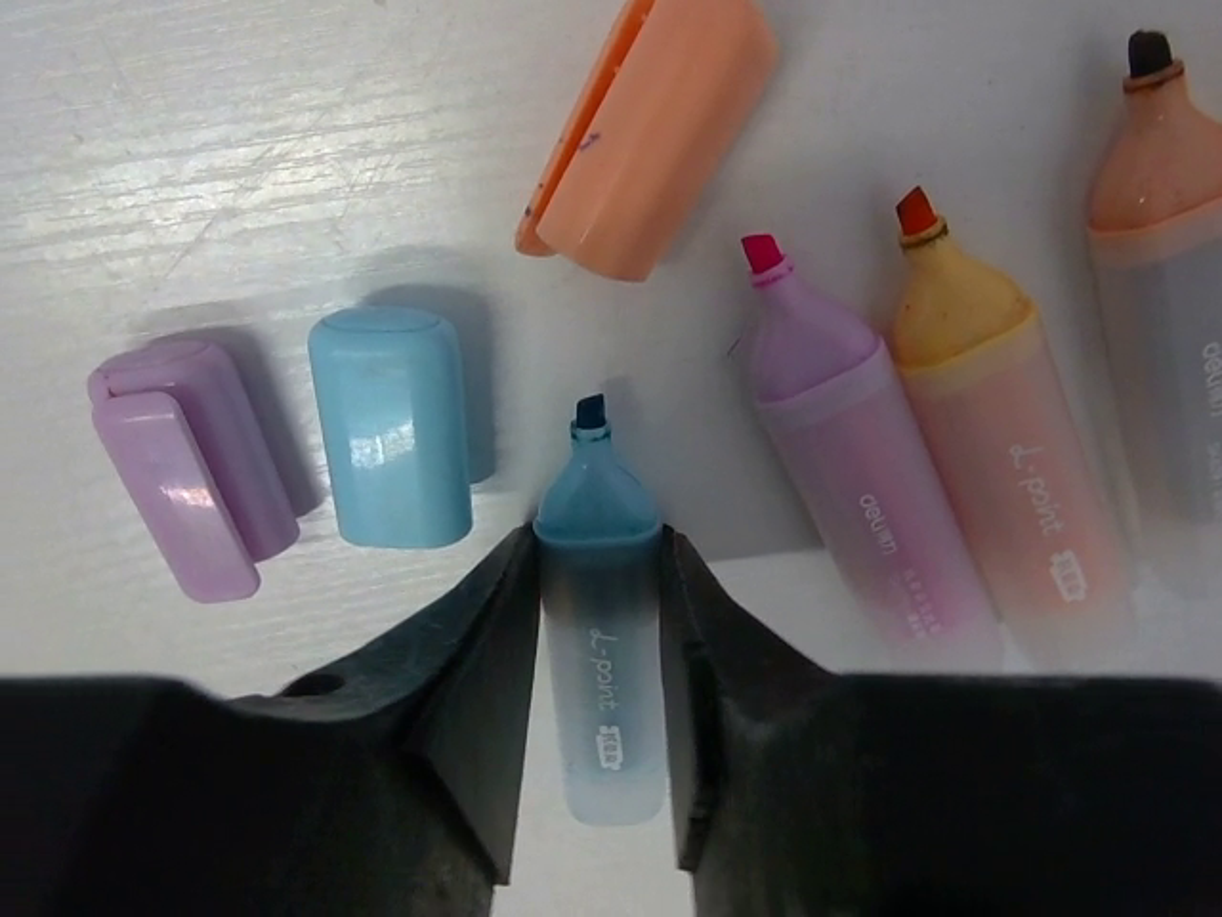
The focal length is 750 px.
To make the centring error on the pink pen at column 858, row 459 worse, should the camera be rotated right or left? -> Left.
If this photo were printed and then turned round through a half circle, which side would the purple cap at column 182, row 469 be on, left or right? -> Right.
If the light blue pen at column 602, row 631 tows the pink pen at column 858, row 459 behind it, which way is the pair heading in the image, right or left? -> Left.
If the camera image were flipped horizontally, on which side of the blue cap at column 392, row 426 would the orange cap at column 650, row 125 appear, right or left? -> Left.
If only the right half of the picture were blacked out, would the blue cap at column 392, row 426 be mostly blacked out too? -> No.
